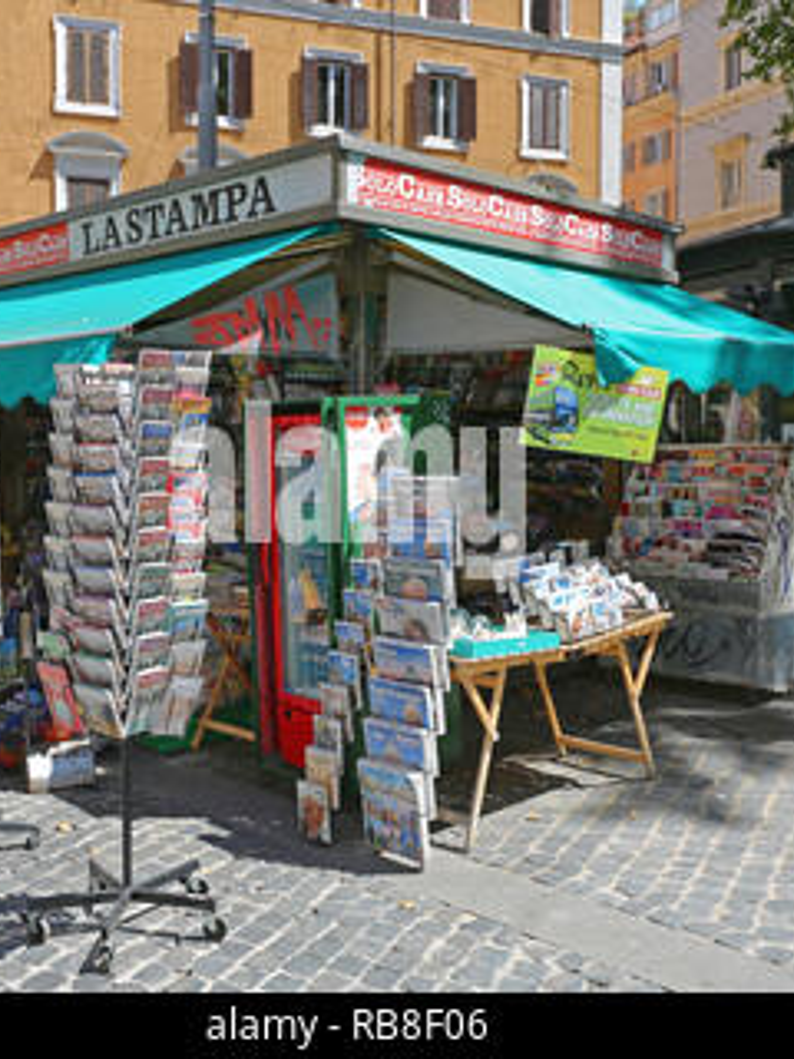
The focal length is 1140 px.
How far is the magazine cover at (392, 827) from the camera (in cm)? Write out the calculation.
Edge pixels: (396, 796), (396, 864)
Real span: about 27.0 cm
Span in the image = 864 - 796 = 68 px
Distance from the camera = focal length * real span / span in the image = 1140 * 27.0 / 68 = 452.6 cm
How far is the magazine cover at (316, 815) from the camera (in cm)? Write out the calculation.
Edge pixels: (313, 782), (314, 842)
Real span: about 25.6 cm
Span in the image = sqrt((314 - 313)^2 + (842 - 782)^2) = 60 px
Distance from the camera = focal length * real span / span in the image = 1140 * 25.6 / 60 = 486.4 cm
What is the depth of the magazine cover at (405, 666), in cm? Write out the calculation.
Edge pixels: (370, 654), (448, 670)
Real span: about 31.4 cm
Span in the image = sqrt((448 - 370)^2 + (670 - 654)^2) = 80 px
Distance from the camera = focal length * real span / span in the image = 1140 * 31.4 / 80 = 447.4 cm
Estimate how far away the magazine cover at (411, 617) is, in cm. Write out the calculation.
Edge pixels: (374, 615), (449, 624)
Real span: about 30.2 cm
Span in the image = sqrt((449 - 374)^2 + (624 - 615)^2) = 76 px
Distance from the camera = focal length * real span / span in the image = 1140 * 30.2 / 76 = 453.0 cm
